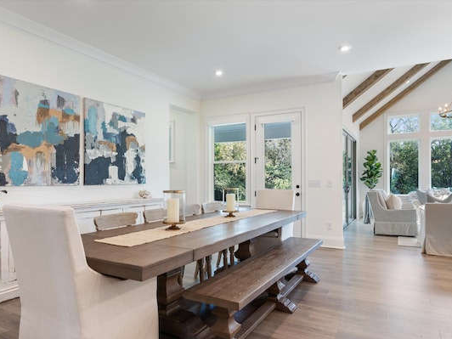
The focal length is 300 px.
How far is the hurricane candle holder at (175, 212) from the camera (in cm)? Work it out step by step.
Edge pixels: (174, 189), (174, 230)
Actual size ≈ 29.0 cm
Size in pixels = 230 - 189 = 41 px
Distance from the camera = focal length × actual size / size in pixels = 300 × 29.0 / 41 = 212.2 cm
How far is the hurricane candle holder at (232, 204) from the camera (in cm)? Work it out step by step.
Edge pixels: (231, 187), (230, 217)
Actual size ≈ 29.7 cm
Size in pixels = √((231 - 230)² + (217 - 187)²) = 30 px
Distance from the camera = focal length × actual size / size in pixels = 300 × 29.7 / 30 = 297.0 cm
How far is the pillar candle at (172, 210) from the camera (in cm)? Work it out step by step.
Edge pixels: (172, 198), (172, 223)
Actual size ≈ 18.3 cm
Size in pixels = 223 - 198 = 25 px
Distance from the camera = focal length × actual size / size in pixels = 300 × 18.3 / 25 = 219.6 cm
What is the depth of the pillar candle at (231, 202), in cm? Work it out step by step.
Edge pixels: (230, 193), (231, 211)
Actual size ≈ 18.6 cm
Size in pixels = √((231 - 230)² + (211 - 193)²) = 18 px
Distance from the camera = focal length × actual size / size in pixels = 300 × 18.6 / 18 = 310.0 cm
